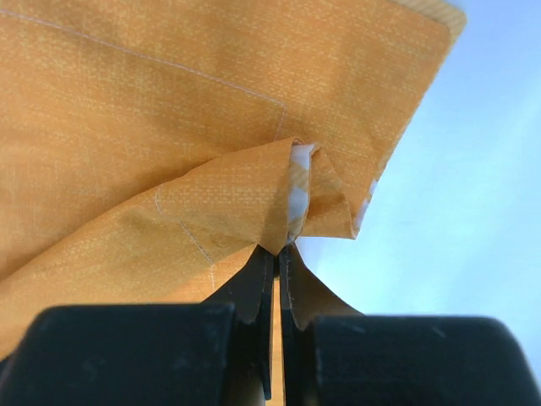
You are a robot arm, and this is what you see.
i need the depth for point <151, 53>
11.8 centimetres

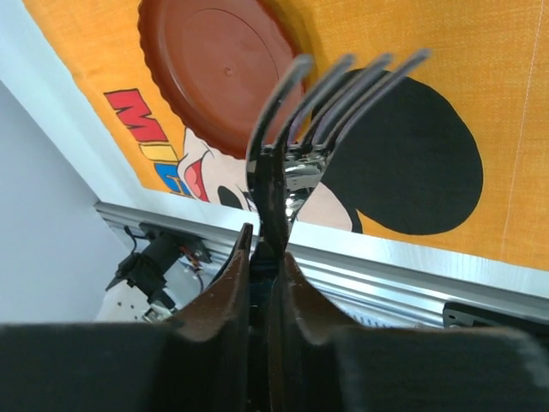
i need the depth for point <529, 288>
29.5 centimetres

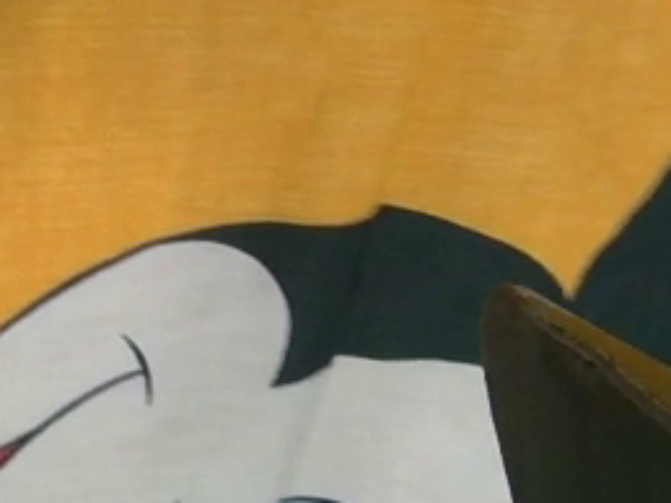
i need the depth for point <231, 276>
25.3 centimetres

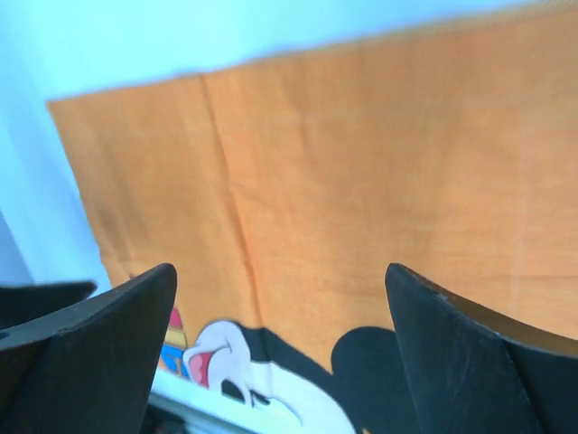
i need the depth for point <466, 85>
22.0 centimetres

